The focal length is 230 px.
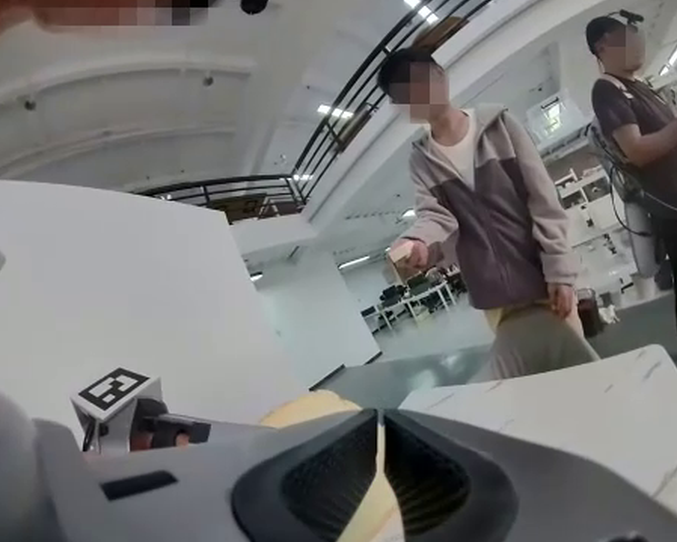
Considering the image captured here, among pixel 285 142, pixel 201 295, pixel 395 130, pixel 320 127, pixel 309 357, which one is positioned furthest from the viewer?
pixel 285 142

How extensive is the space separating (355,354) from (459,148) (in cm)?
416.6

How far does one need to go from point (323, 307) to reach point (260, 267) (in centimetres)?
138.9

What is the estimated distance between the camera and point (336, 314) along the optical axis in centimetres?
447.7

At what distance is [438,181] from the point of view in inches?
27.84

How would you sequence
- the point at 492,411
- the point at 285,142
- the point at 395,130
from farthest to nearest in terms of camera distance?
the point at 285,142
the point at 395,130
the point at 492,411

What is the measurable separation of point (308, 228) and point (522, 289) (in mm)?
3215

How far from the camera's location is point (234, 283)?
1305mm

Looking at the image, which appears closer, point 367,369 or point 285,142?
point 367,369

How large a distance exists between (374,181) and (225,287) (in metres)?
2.227

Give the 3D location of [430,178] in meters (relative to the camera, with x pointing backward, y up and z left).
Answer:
(-0.725, 0.325, -0.306)

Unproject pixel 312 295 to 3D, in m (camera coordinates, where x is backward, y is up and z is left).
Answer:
(-4.418, -0.461, 0.501)

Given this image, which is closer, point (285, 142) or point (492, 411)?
point (492, 411)

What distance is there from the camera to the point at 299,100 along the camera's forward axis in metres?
3.958

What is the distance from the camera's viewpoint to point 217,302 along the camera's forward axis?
1190 mm

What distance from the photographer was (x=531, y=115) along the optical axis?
131.3 centimetres

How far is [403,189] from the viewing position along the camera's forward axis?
375.2 cm

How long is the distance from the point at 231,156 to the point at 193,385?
5706mm

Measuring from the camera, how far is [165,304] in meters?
1.018

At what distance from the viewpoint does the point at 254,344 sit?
118.9 centimetres

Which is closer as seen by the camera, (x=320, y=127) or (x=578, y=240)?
(x=578, y=240)

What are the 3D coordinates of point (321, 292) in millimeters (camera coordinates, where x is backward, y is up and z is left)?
(-4530, -414, 333)

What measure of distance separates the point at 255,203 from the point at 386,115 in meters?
2.514
